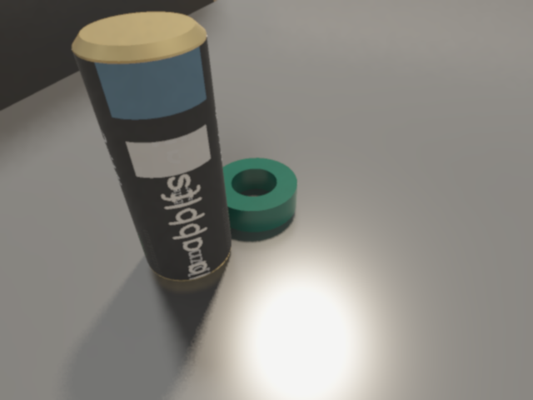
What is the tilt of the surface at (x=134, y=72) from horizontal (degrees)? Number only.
90
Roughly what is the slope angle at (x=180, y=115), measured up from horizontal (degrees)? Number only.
90
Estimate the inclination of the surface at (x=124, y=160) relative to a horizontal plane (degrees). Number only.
90
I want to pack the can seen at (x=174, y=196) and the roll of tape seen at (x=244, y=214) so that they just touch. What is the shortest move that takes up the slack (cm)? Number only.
0.5
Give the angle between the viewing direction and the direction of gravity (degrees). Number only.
49
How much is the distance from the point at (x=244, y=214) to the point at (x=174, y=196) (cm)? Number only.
7.2
